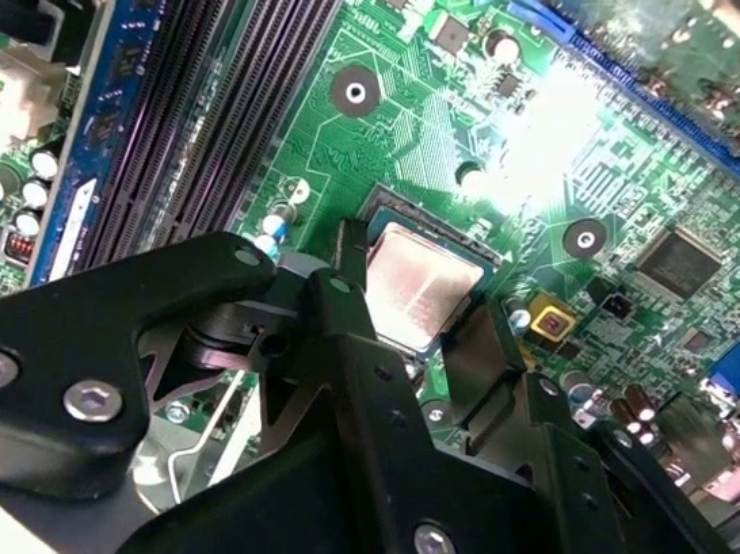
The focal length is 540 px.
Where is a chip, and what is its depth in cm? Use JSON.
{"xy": [678, 263], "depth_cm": 15.3}
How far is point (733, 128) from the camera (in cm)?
10.1
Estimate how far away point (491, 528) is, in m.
0.08
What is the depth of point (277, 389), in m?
0.11
